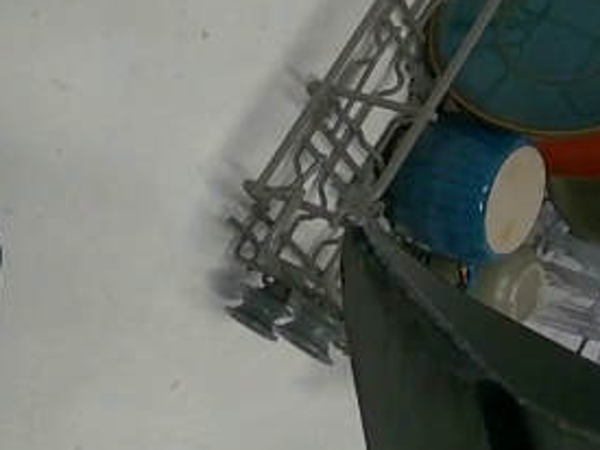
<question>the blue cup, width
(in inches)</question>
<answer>3.2</answer>
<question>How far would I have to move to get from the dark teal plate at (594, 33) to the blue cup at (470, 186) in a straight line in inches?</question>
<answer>4.2</answer>
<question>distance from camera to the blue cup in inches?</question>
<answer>17.7</answer>
